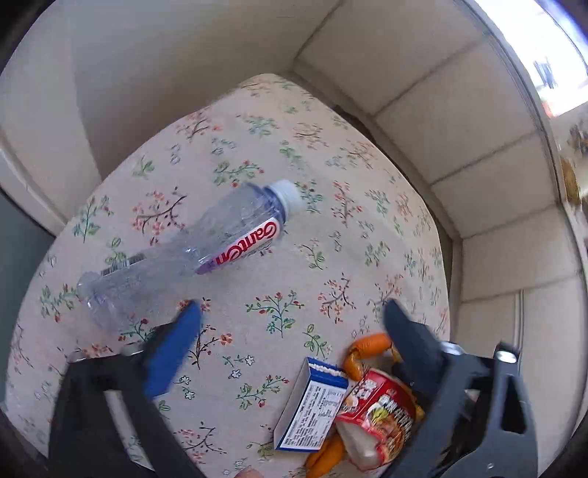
Between the surface at <387, 219> and the surface at <442, 243>, the nearer to the camera turns out to be the surface at <387, 219>.
Of the surface at <196, 96> and the surface at <343, 365>, the camera is farther from the surface at <196, 96>.
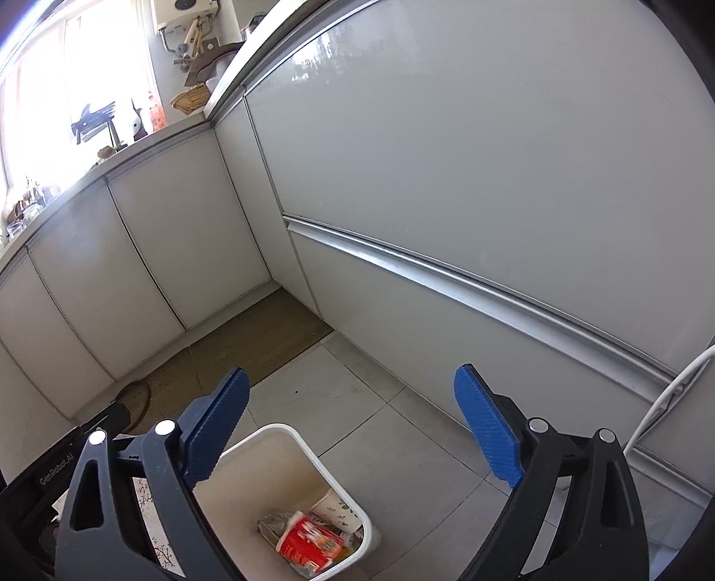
Between the surface at <533, 157> and the surface at <465, 315>, the nearer to the camera turns out to be the surface at <533, 157>.
Of the surface at <317, 248> and the surface at <157, 383>, the camera is farther from the surface at <157, 383>.
